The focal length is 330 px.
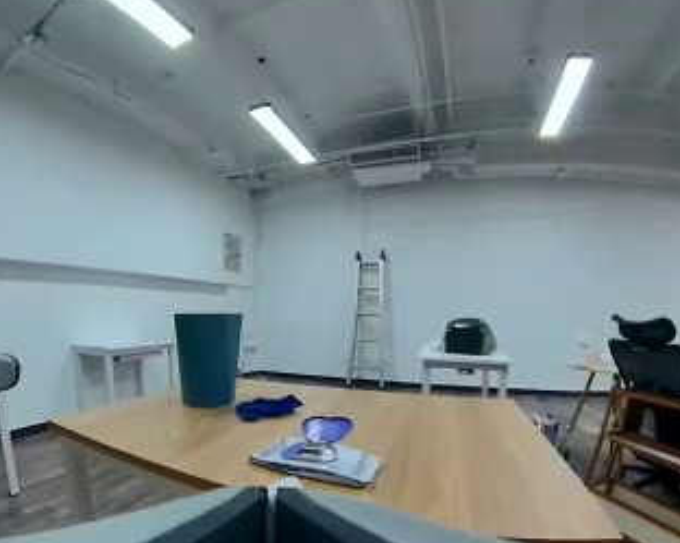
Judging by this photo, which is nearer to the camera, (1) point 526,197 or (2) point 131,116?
(2) point 131,116

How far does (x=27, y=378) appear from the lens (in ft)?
5.891

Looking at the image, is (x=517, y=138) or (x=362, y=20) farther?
(x=517, y=138)

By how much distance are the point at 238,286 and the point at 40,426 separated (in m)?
3.238

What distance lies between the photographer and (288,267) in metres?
5.039

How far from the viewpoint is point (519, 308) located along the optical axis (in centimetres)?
407.9

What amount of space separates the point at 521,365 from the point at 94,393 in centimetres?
489.7

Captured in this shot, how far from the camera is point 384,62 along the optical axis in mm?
3125

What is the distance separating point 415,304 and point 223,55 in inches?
141.97

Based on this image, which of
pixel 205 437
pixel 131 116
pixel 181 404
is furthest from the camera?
pixel 131 116

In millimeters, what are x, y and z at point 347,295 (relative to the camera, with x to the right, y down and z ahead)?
(114, 340, 4733)

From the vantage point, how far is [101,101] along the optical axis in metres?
2.531

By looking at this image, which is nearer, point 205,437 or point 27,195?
point 205,437

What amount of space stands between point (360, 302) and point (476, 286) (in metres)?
1.556

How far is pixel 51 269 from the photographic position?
211.5 cm

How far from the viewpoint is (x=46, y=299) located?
6.743ft

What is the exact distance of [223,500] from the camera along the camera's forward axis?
82 millimetres

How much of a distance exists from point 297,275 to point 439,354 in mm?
3082

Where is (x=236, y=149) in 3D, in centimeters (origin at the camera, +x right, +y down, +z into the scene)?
(-129.7, -162.7, 408.9)

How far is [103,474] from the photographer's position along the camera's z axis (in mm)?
1522

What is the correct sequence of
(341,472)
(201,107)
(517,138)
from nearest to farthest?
1. (341,472)
2. (201,107)
3. (517,138)

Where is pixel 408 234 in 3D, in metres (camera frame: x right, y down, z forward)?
(0.953, -0.518, 4.647)

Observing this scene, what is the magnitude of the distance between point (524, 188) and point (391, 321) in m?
2.544
